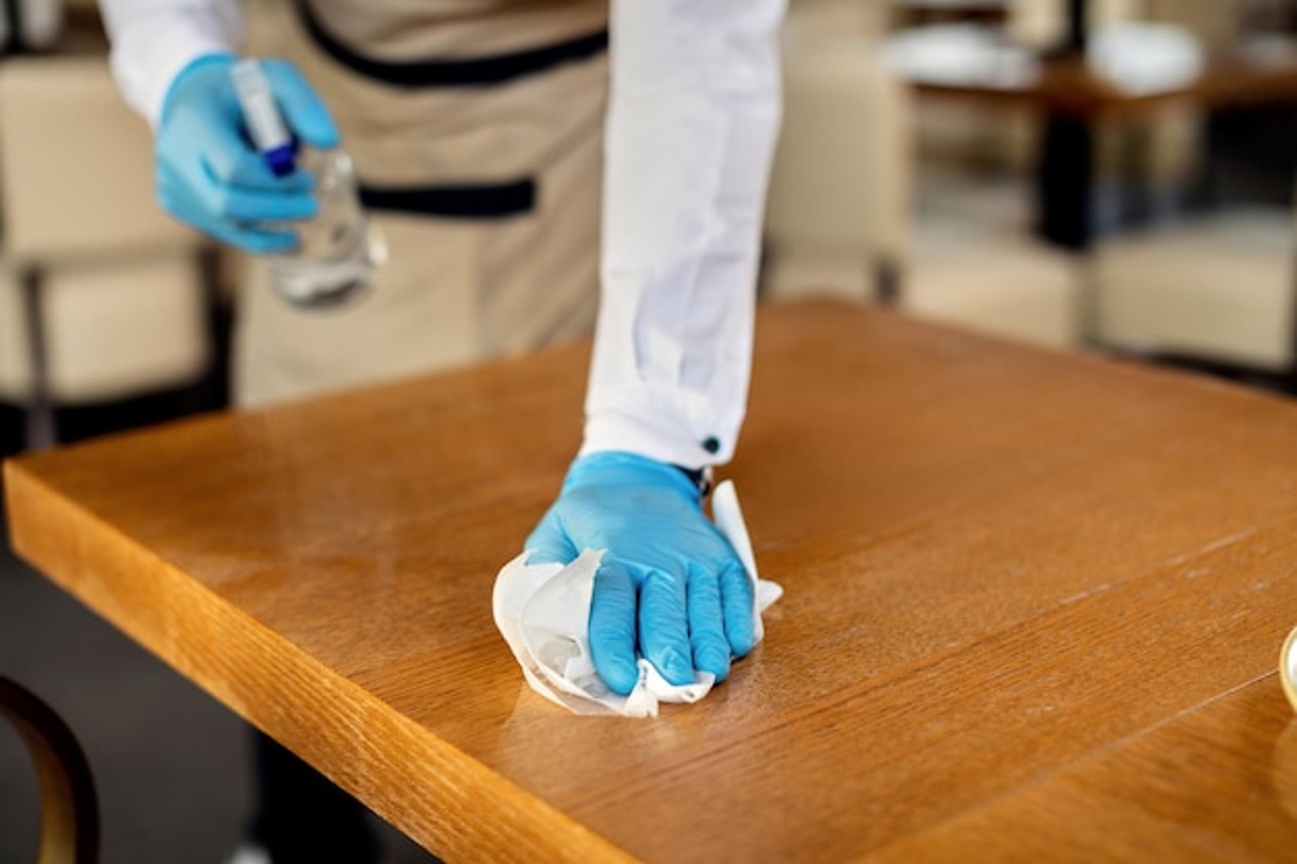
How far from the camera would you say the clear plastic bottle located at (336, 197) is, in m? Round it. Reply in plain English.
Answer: Along the camera's viewing axis, the clear plastic bottle located at (336, 197) is 1.89 m out.
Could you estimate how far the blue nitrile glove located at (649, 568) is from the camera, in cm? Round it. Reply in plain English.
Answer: The range from the camera to the blue nitrile glove located at (649, 568) is 141 cm.
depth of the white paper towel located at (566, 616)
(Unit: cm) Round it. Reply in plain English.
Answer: The camera is separated from the white paper towel located at (566, 616) by 135 cm.
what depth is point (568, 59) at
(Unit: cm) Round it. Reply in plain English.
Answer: Relative to the camera, point (568, 59) sits at a depth of 207 cm.
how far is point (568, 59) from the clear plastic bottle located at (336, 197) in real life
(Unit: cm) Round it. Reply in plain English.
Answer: A straight line from the clear plastic bottle located at (336, 197) to point (568, 59) would be 28 cm long.
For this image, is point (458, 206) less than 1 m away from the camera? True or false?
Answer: False.
